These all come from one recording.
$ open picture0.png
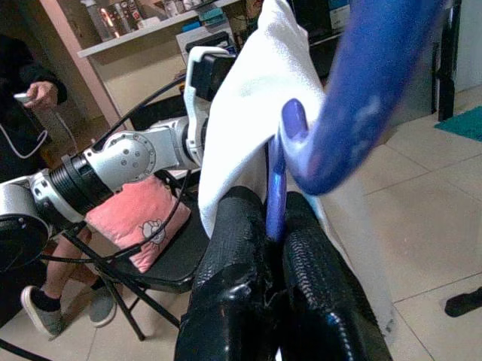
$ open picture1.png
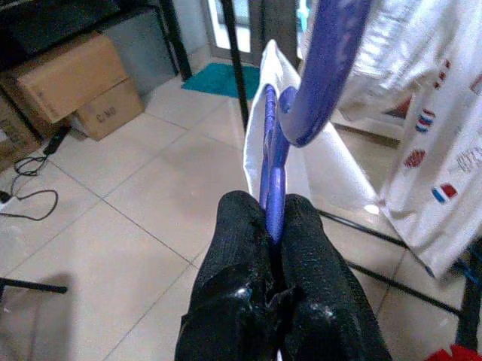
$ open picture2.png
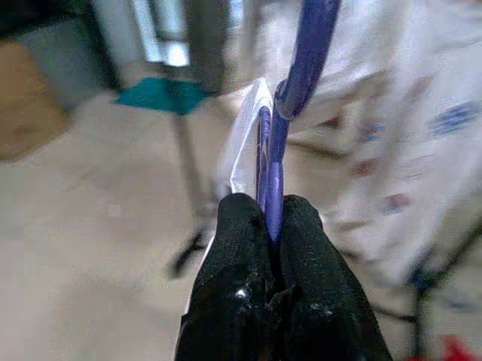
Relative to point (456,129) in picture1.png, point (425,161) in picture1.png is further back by 99mm.
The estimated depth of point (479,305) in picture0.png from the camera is 839mm.
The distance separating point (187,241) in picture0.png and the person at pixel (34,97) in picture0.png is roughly 644mm.
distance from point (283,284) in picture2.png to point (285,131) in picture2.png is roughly 36mm
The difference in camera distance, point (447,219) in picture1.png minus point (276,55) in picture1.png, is 445mm.
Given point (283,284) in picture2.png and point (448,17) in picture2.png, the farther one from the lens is point (448,17) in picture2.png.
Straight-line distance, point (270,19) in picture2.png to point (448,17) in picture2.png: 258mm.
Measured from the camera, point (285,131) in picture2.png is 75mm away.
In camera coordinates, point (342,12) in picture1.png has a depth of 59mm.
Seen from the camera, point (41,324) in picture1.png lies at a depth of 918mm.
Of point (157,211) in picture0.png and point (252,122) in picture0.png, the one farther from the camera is point (157,211) in picture0.png.
